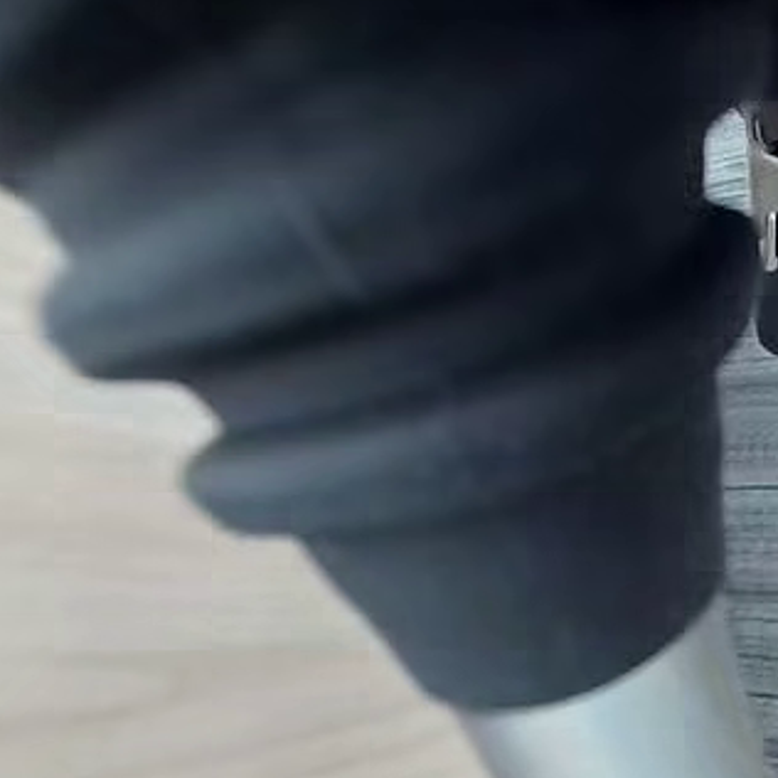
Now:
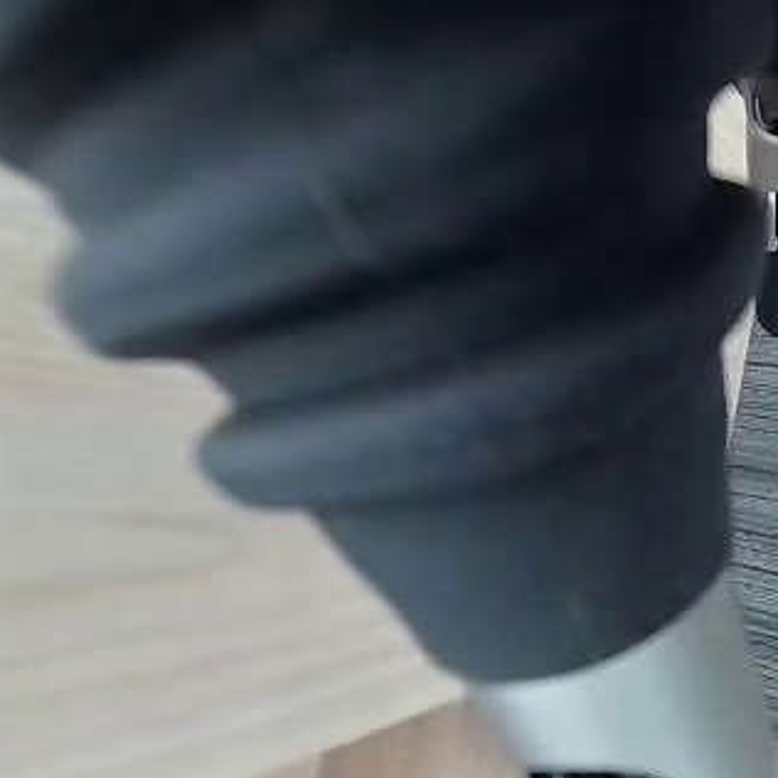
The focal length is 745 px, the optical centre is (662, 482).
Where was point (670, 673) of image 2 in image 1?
moved
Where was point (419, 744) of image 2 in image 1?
out of view
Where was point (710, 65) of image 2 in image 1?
on the gripper
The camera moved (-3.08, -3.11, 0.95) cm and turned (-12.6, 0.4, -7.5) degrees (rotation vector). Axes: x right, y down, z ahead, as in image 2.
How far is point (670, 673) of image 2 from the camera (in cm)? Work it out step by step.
Same point in image 1: it moved, so can't triangulate
Depth ≈ 5.8 cm
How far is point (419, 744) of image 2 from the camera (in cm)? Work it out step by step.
Same point in image 1: out of view, so can't triangulate
Depth ≈ 70.9 cm
